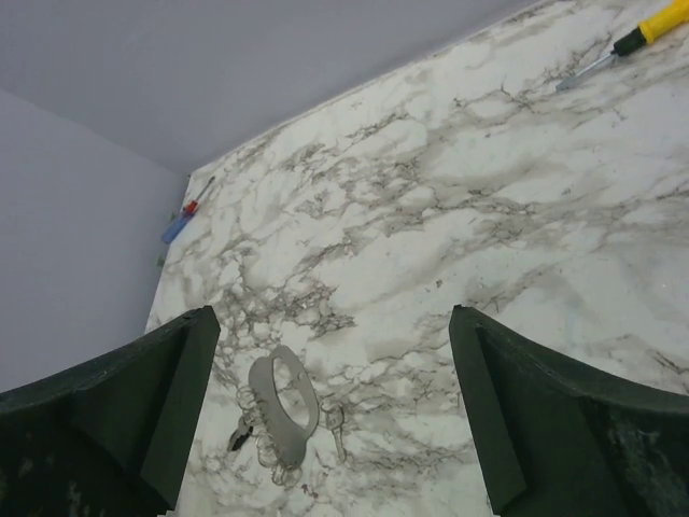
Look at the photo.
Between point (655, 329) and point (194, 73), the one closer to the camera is point (655, 329).
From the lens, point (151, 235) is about 90.3 centimeters away.
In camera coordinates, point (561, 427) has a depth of 7.1 centimeters.
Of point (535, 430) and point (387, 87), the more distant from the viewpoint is point (387, 87).
